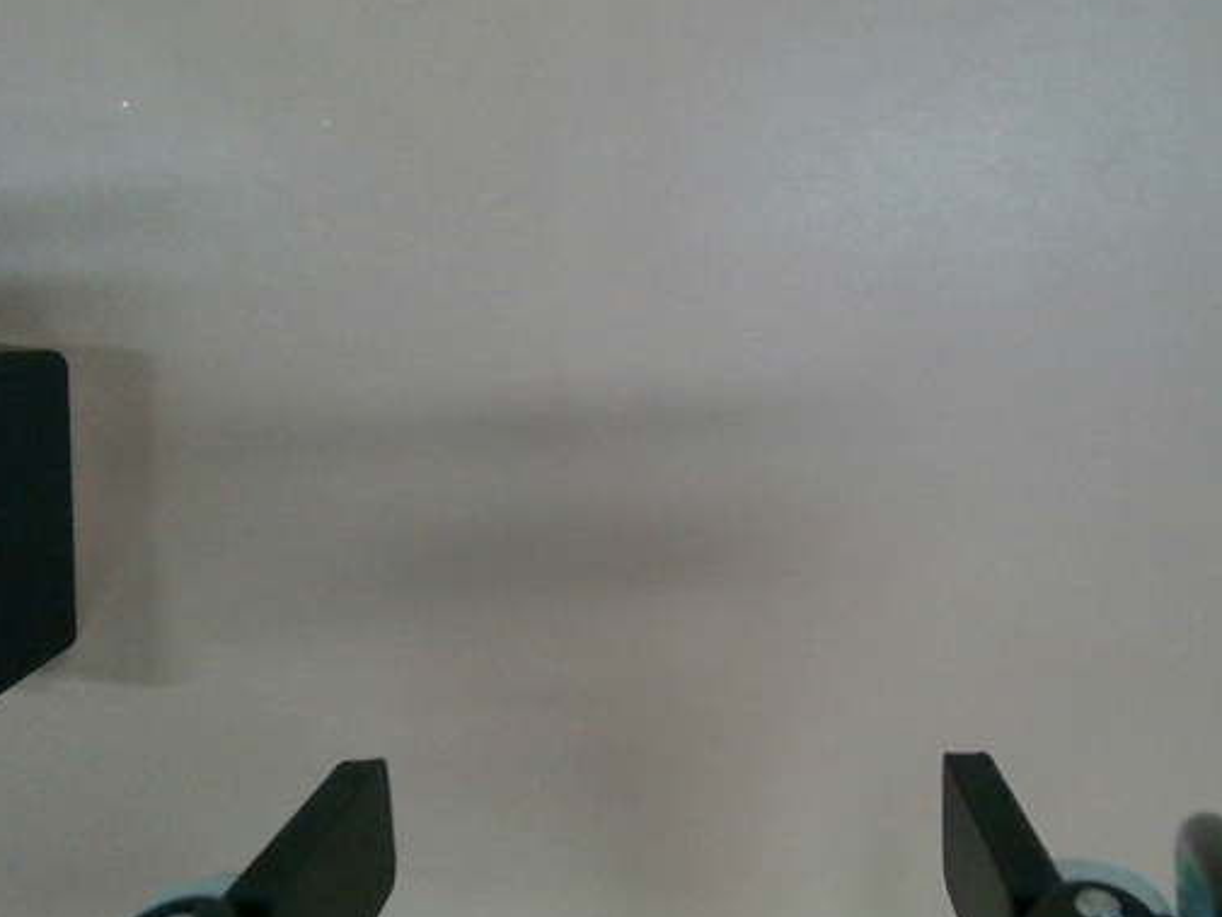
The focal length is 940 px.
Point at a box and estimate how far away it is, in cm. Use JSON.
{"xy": [3, 523], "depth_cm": 59.0}
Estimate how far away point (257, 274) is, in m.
0.633
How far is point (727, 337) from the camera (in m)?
0.617
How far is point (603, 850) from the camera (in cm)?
68.5
